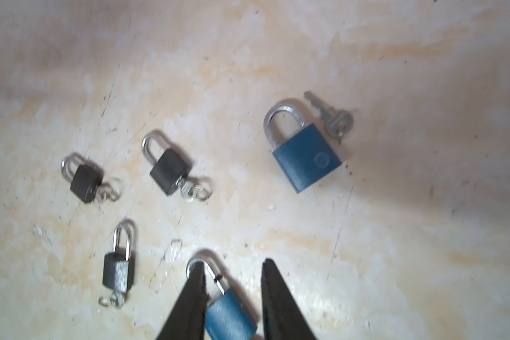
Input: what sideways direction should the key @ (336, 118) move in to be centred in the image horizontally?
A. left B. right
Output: A.
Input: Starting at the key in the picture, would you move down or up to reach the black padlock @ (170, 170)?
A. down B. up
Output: A.
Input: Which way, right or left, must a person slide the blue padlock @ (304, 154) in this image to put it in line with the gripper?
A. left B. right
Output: A.
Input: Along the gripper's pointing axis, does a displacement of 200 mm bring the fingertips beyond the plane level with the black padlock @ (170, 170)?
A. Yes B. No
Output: A.
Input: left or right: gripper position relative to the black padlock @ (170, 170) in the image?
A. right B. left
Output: A.
